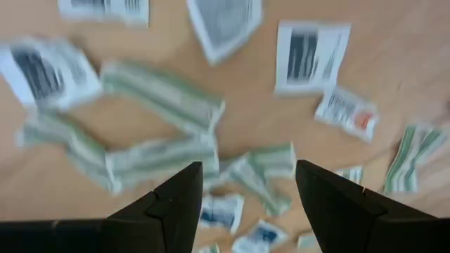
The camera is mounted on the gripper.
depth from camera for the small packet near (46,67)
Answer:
Roughly 149 mm
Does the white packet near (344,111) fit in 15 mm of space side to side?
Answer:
No
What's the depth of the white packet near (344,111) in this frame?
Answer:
Roughly 196 mm
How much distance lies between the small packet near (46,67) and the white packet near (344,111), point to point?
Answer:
Roughly 228 mm
